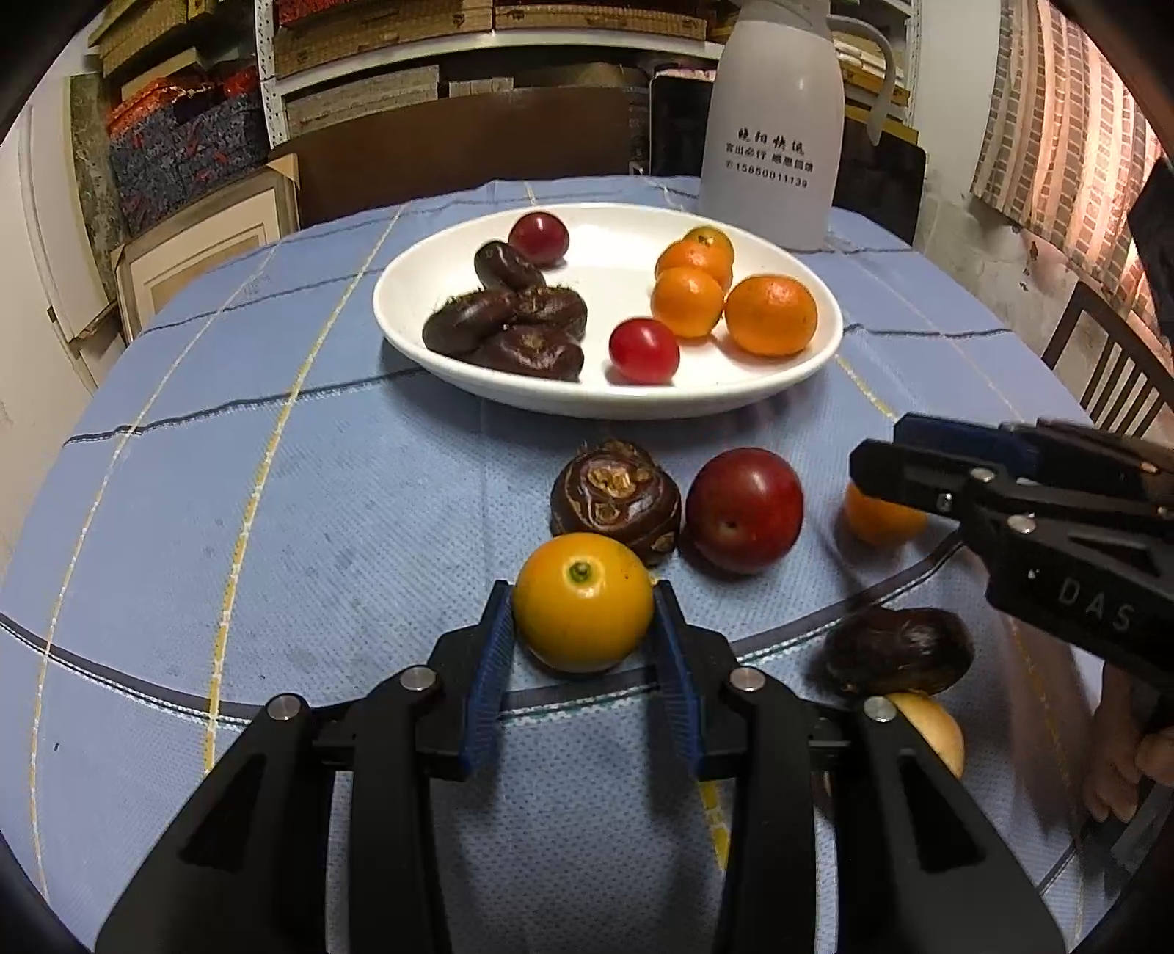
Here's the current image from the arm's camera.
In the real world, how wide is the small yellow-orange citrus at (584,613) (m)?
0.034 meters

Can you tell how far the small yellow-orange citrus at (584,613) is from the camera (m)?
0.099 meters

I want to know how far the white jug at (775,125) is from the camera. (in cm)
27.3 centimeters

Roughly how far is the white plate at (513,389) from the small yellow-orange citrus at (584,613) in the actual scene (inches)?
3.2 inches

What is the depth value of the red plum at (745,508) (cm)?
12.6 centimeters

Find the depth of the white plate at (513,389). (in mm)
148 millimeters

